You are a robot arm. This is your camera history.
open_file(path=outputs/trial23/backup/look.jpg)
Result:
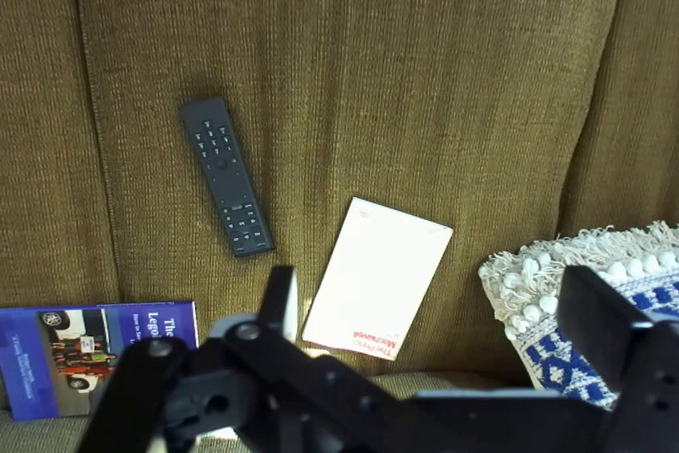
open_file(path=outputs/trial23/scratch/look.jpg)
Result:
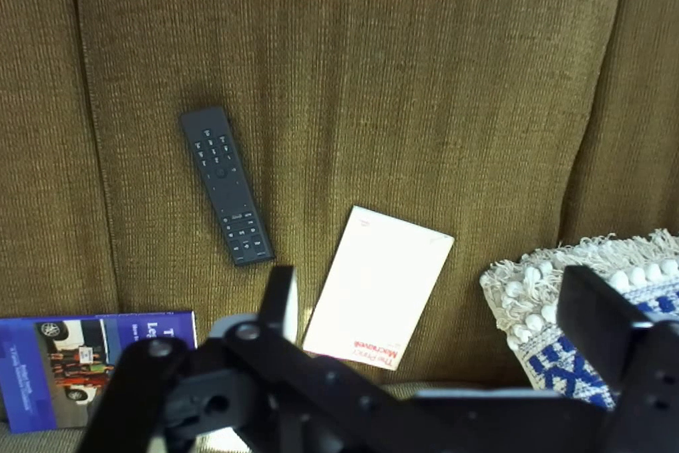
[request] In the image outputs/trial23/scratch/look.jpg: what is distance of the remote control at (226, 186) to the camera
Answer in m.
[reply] 0.513 m.
